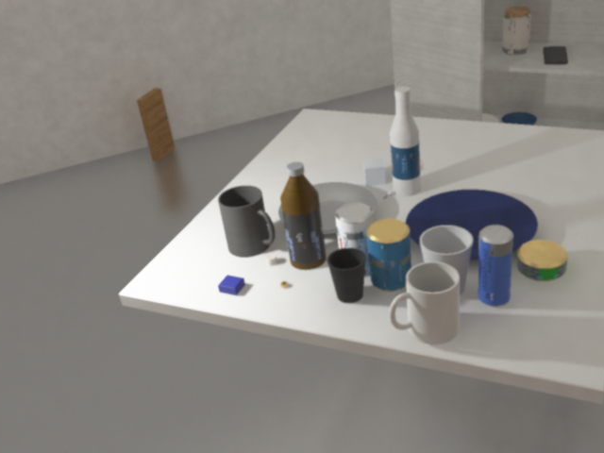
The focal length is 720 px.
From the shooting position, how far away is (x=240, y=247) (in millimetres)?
1388

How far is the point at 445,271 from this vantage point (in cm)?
113.6

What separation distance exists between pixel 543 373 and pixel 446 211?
46.9 centimetres

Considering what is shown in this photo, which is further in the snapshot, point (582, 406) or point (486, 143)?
point (582, 406)

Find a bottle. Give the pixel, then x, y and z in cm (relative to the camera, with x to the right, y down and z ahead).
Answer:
(405, 147), at (21.2, -16.1, 145.9)

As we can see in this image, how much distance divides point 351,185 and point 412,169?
139mm

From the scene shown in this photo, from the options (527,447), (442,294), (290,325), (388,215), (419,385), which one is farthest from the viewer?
(419,385)

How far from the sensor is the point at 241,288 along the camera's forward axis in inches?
51.52

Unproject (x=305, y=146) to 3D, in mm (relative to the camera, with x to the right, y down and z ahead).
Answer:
(8, -198, 1781)

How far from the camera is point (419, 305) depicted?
43.15 inches

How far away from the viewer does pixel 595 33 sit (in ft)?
7.479

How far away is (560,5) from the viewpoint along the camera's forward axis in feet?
7.477

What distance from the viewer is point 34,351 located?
2.635 m

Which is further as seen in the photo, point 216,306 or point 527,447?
point 527,447

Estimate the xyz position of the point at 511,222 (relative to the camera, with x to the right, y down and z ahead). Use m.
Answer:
(0.407, -0.008, 1.380)

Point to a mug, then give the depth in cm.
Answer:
[430, 309], 109.0 cm

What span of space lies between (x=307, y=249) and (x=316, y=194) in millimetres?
106

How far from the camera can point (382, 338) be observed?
1155mm

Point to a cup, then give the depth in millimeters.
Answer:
(347, 278), 1203 millimeters

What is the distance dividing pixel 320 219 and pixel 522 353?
429 mm
